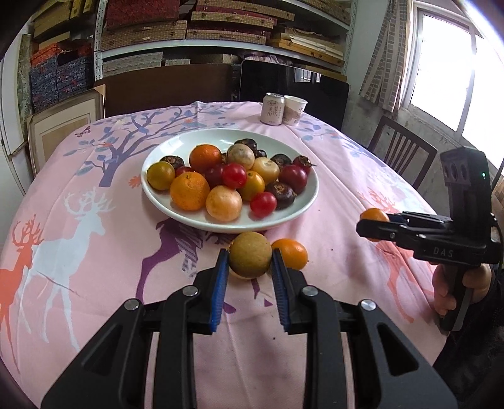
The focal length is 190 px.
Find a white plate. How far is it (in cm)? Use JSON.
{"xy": [202, 138], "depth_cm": 34.4}
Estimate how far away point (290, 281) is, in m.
0.084
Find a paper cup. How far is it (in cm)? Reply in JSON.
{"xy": [294, 110], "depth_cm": 51.1}
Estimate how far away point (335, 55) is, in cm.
112.4
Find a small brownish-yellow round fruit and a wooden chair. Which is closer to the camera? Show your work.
Small brownish-yellow round fruit: pixel (250, 263), depth ≈ 10.9 cm
Wooden chair: pixel (400, 154), depth ≈ 72.9 cm
Comparison: 10.9 < 72.9
Closer: small brownish-yellow round fruit
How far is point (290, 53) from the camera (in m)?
1.081
